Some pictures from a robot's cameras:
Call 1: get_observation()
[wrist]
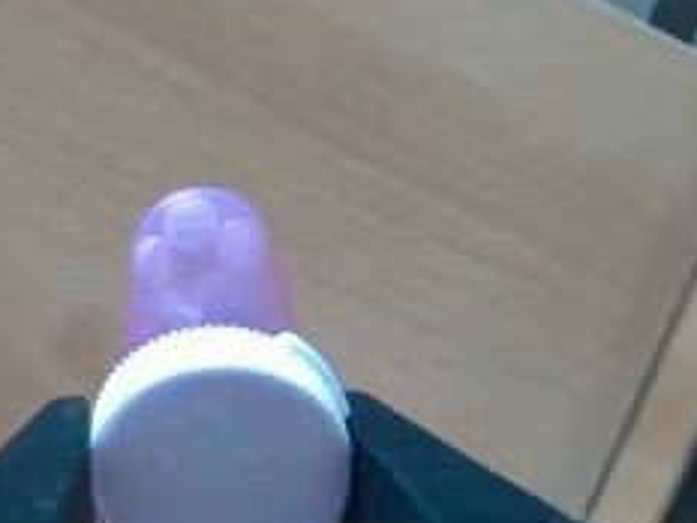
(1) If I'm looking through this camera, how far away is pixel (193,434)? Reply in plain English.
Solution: Relative to the camera, pixel (193,434) sits at a depth of 8.8 centimeters.
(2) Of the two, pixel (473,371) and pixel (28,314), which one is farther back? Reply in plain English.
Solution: Of pixel (473,371) and pixel (28,314), the one sitting further away is pixel (473,371).
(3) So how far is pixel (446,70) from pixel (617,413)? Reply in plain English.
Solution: The 3D distance between pixel (446,70) and pixel (617,413) comes to 9.7 centimeters.
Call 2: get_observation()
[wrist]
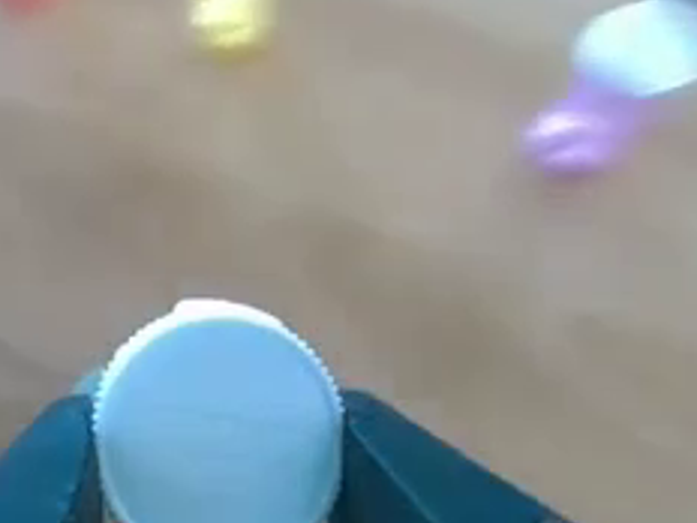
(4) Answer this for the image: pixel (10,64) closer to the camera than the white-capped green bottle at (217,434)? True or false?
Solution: False.
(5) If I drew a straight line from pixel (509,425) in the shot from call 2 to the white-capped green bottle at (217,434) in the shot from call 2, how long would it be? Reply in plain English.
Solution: The white-capped green bottle at (217,434) in the shot from call 2 lies at a distance from pixel (509,425) in the shot from call 2 of about 21.7 centimeters.
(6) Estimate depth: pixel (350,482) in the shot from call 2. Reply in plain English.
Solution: The depth of pixel (350,482) in the shot from call 2 is 9.4 centimeters.
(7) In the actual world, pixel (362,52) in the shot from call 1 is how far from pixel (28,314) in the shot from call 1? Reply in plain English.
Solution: distance from pixel (362,52) in the shot from call 1 to pixel (28,314) in the shot from call 1 is roughly 9.9 centimeters
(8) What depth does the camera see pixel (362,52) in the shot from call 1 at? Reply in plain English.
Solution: Measured from the camera, pixel (362,52) in the shot from call 1 is 23.6 centimeters away.
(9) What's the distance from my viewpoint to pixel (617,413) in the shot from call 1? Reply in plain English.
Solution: Pixel (617,413) in the shot from call 1 is at a depth of 26.5 centimeters.
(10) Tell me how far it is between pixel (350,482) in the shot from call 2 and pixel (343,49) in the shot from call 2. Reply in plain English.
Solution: The real-world distance between pixel (350,482) in the shot from call 2 and pixel (343,49) in the shot from call 2 is approximately 26.5 centimeters.
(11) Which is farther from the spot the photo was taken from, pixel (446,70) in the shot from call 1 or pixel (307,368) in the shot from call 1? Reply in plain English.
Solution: Between pixel (446,70) in the shot from call 1 and pixel (307,368) in the shot from call 1, the more distant from the lens is pixel (446,70) in the shot from call 1.
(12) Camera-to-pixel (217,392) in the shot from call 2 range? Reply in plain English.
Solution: Looking through the camera, pixel (217,392) in the shot from call 2 is about 9.8 centimeters away.
